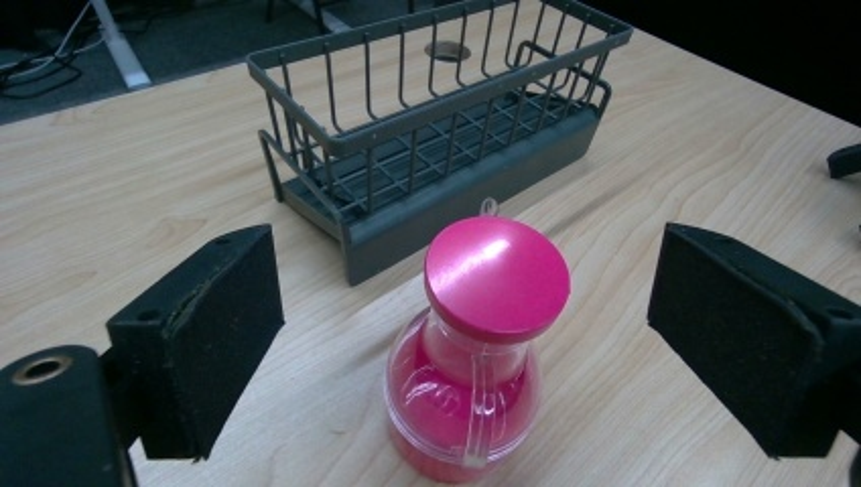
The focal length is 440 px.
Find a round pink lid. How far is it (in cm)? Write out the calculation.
Pixel: (498, 281)
Opposite edges: (427, 257), (562, 302)
Apparent size = sqrt((562 - 427)**2 + (302 - 257)**2) = 142 px
Real size ~ 4.1 cm
Depth = focal length * real size / apparent size = 440 * 4.1 / 142 = 12.7 cm
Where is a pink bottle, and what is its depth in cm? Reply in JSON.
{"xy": [461, 374], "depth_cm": 14.5}
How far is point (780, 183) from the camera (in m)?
0.361
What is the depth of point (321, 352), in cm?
23.4
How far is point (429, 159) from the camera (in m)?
0.296
